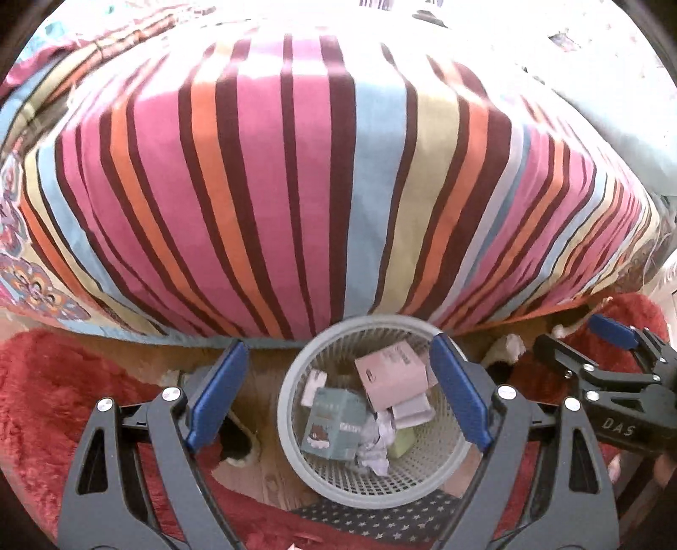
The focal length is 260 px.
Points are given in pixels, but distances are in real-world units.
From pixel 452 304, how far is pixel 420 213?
0.562 ft

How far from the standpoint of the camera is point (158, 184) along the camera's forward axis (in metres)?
0.138

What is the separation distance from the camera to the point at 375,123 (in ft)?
0.433

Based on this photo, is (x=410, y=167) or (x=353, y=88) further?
(x=410, y=167)

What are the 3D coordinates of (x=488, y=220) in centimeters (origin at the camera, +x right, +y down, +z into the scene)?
(12.9, -4.7, 19.4)

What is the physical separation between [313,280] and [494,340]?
0.533 metres

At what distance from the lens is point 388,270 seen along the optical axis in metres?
0.231

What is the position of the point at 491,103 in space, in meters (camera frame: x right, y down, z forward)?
(0.111, -0.125, 0.135)

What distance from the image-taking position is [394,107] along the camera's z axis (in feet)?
0.416

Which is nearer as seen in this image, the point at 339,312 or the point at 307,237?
the point at 307,237

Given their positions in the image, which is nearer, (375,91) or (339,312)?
(375,91)

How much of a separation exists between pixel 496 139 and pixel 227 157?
17.9cm

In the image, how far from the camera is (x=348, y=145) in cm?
14.0

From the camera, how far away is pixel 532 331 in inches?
22.08

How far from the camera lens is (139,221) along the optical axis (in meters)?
0.155

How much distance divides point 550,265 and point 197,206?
402mm

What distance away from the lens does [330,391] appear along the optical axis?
284 mm

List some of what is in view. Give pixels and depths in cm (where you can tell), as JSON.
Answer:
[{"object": "star-patterned mat", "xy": [372, 518]}, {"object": "striped bedspread", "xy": [322, 178], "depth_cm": 15.5}]
